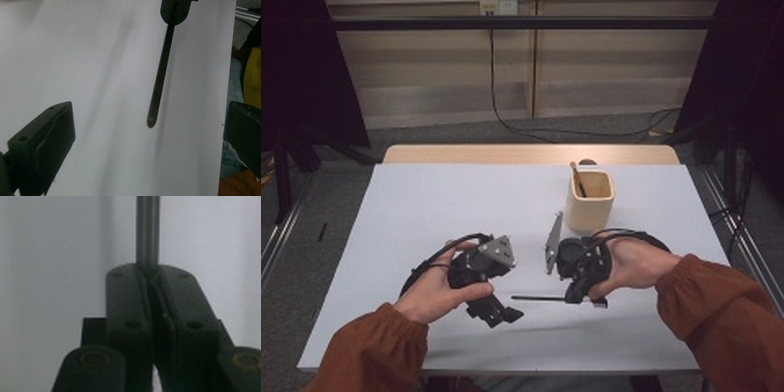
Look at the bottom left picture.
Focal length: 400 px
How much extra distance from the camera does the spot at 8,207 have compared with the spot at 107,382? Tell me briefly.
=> Around 11.4 centimeters, I think.
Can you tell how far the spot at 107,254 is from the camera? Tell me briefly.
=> Approximately 17.7 centimeters.
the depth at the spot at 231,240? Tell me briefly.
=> Roughly 17.1 centimeters.
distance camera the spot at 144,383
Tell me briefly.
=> About 7.6 centimeters.
